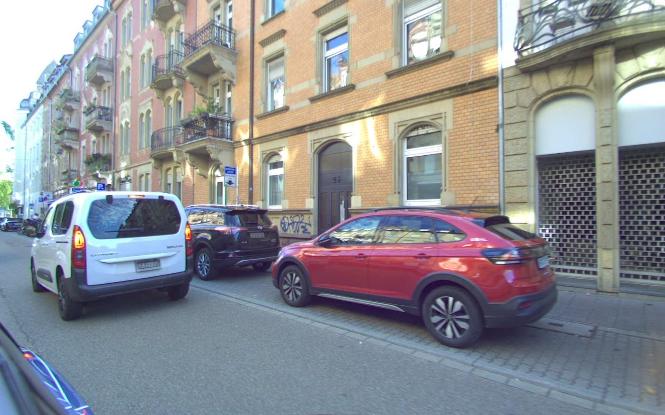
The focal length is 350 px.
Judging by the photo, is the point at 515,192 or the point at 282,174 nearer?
the point at 515,192

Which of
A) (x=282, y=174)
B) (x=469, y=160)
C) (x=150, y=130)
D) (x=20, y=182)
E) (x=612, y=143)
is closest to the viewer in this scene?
(x=612, y=143)

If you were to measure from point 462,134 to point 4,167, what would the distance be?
297 ft

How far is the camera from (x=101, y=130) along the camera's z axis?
85.0ft

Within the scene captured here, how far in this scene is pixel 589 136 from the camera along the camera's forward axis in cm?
629

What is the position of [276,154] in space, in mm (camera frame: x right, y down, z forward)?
(-1789, -1808, 12287)

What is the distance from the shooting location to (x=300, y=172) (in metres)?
11.1

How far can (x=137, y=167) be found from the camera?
21061 mm

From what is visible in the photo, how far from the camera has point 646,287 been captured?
5973 millimetres

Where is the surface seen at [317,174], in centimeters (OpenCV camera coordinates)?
(-30, -97, 1087)

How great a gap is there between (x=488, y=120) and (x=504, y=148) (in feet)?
2.38

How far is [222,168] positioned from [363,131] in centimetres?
548

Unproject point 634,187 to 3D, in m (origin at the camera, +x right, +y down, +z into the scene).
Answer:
(5.50, -0.33, 6.19)

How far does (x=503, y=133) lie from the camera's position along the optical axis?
700 cm

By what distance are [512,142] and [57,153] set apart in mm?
42295

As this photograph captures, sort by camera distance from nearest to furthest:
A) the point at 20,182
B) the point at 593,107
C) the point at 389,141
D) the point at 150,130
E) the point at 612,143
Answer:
the point at 612,143 → the point at 593,107 → the point at 389,141 → the point at 150,130 → the point at 20,182

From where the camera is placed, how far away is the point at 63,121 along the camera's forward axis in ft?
115

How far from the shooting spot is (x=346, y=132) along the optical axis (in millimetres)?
9893

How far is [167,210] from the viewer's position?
564 cm

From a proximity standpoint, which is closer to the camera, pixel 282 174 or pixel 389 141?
pixel 389 141

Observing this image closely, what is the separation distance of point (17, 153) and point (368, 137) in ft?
233

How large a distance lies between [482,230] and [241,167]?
1079 centimetres
